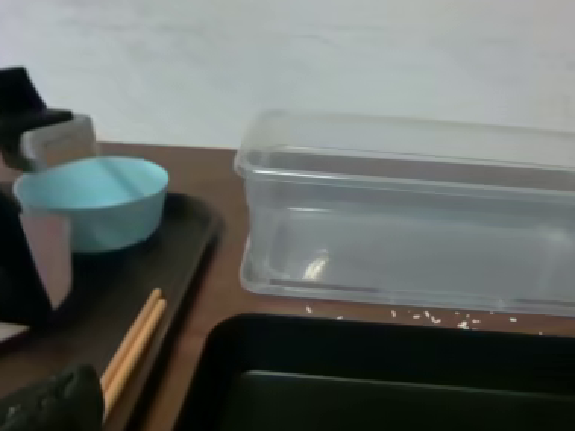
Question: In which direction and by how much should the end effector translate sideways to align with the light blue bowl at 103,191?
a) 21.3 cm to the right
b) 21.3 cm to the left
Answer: b

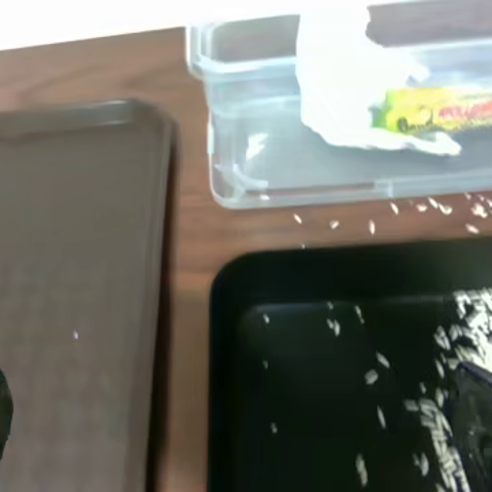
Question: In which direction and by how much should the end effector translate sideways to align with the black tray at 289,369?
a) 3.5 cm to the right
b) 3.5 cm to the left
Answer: a

